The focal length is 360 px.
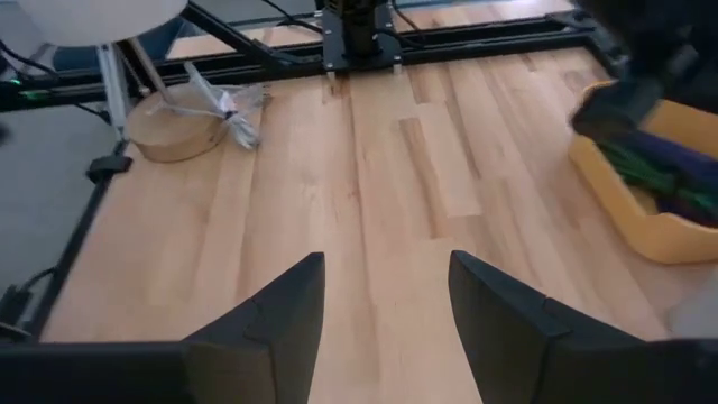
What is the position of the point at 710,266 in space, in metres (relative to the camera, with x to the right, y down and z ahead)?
(0.342, 0.060, 0.347)

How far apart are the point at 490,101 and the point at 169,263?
47.1 centimetres

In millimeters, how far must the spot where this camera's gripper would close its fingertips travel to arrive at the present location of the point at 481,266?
27

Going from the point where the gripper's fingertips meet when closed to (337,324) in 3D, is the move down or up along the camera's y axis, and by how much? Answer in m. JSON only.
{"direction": "down", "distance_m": 0.096}

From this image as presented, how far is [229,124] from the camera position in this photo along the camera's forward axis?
1.600 ft

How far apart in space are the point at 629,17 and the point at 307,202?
33.7cm

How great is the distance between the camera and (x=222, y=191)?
1.505 feet

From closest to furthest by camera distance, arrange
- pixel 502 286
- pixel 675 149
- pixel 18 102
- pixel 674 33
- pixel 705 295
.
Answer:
pixel 502 286 < pixel 674 33 < pixel 705 295 < pixel 675 149 < pixel 18 102

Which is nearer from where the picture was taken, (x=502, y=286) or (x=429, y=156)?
(x=502, y=286)

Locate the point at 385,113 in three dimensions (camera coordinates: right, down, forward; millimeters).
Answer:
(41, -130, 526)

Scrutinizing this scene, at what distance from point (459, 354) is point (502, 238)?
133 millimetres

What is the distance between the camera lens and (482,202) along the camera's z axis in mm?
417

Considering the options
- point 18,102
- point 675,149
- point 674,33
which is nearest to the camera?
point 674,33

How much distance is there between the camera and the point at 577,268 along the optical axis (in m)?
0.36

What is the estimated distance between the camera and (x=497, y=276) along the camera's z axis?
0.286ft

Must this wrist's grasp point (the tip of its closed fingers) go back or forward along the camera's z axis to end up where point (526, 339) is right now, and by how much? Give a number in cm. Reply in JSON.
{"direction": "back", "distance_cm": 4.2}

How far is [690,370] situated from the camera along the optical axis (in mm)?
39

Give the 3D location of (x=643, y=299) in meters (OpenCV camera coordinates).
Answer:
(0.267, 0.088, 0.334)

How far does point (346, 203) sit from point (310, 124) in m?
0.16

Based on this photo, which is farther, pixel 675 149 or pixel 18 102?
pixel 18 102

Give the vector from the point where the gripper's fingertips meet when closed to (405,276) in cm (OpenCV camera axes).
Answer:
(3.9, 5.5, 25.8)

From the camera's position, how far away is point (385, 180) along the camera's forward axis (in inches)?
17.67

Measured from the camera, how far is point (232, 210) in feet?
1.44

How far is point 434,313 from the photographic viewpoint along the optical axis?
0.34m

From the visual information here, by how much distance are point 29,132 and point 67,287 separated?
34.4 cm
